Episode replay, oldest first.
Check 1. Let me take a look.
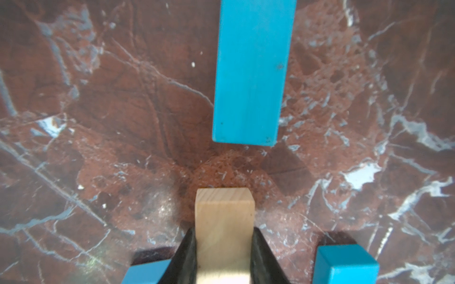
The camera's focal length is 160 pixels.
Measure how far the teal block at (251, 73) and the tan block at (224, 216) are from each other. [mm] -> Estimated: 64 millimetres.
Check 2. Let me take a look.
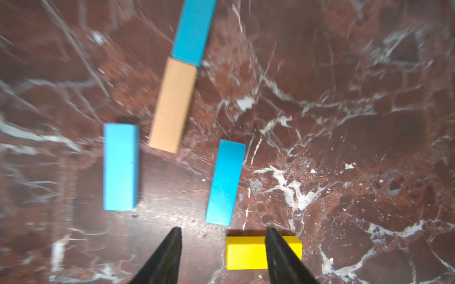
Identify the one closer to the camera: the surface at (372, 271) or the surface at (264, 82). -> Looks like the surface at (264, 82).
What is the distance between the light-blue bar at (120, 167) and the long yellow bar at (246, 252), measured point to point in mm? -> Looks like 168 millimetres.
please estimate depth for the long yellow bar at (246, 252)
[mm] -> Roughly 188 millimetres.
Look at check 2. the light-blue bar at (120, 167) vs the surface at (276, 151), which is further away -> The surface at (276, 151) is the farther one.
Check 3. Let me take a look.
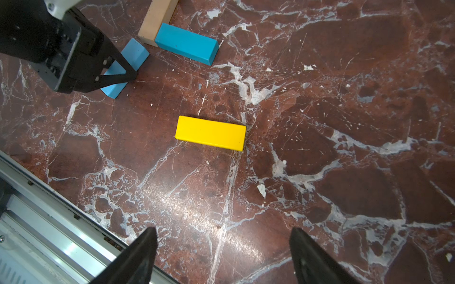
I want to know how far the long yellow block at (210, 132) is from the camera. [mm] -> That's 207 millimetres.
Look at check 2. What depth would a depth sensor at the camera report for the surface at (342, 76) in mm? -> The surface at (342, 76) sits about 201 millimetres away.
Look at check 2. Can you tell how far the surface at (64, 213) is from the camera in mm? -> That's 181 millimetres.
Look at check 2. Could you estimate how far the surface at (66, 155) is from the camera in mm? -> 178 millimetres from the camera.
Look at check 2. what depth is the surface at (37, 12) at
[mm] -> 166 millimetres, roughly.
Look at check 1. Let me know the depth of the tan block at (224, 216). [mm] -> Its depth is about 79 millimetres.
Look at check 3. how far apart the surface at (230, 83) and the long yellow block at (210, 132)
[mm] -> My estimate is 74 millimetres.
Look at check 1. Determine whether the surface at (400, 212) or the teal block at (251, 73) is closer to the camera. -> The teal block at (251, 73) is closer to the camera.
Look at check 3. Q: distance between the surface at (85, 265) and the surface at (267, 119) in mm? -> Around 321 millimetres.
